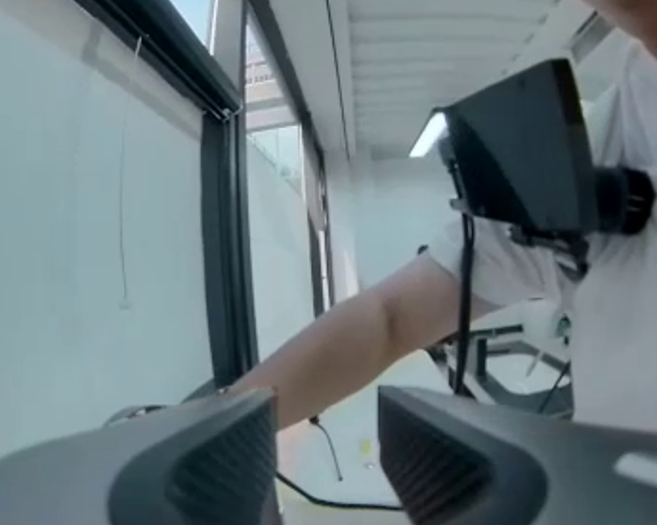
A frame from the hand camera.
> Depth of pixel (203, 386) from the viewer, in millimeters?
The distance from the camera to pixel (203, 386) is 573 mm.
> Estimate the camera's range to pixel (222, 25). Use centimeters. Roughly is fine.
Looking through the camera, pixel (222, 25) is about 63 cm away.
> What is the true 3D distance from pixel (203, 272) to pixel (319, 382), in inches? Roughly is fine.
The vector from pixel (203, 272) to pixel (319, 382) has a length of 18 in.
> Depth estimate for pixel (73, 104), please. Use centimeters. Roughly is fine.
The distance between the lens and pixel (73, 104) is 28 cm.
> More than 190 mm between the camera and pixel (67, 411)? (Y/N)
Y
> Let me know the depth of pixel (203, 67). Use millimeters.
The distance between the lens and pixel (203, 67) is 475 mm.
